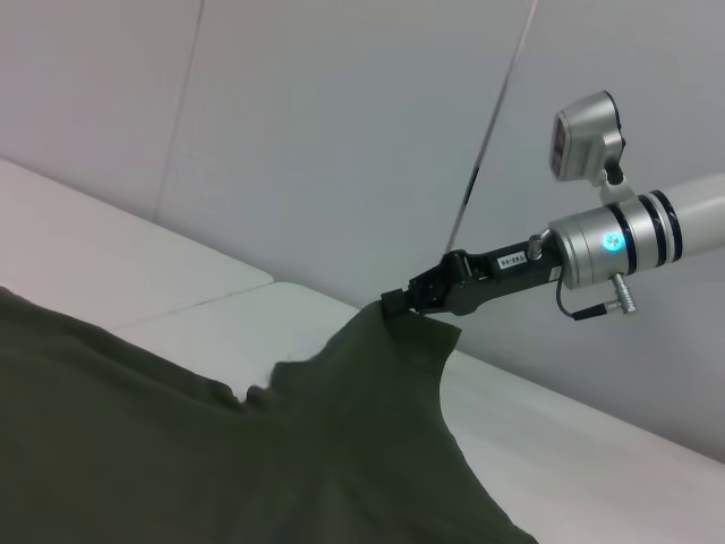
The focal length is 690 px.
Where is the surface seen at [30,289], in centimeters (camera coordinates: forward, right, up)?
(58.2, -27.1, -1.1)

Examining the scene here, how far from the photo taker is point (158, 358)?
50.2 centimetres

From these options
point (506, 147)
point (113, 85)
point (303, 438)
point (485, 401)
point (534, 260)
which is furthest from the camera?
point (113, 85)

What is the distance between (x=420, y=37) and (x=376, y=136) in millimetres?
115

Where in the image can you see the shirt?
(171, 443)

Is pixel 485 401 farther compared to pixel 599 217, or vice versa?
pixel 485 401

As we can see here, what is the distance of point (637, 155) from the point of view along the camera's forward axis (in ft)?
2.286

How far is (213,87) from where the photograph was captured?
2.785 feet

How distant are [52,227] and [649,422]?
67.1 centimetres

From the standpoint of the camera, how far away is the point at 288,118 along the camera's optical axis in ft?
2.696

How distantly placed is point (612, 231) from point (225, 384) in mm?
307

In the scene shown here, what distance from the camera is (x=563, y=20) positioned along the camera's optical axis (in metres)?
0.701

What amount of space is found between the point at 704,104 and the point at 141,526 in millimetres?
620

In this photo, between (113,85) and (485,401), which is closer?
(485,401)

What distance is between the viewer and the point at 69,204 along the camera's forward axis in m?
0.857

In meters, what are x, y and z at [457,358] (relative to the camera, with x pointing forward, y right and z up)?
(0.754, 0.111, -0.090)

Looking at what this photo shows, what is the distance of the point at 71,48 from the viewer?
905mm

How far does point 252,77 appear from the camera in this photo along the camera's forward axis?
829 mm
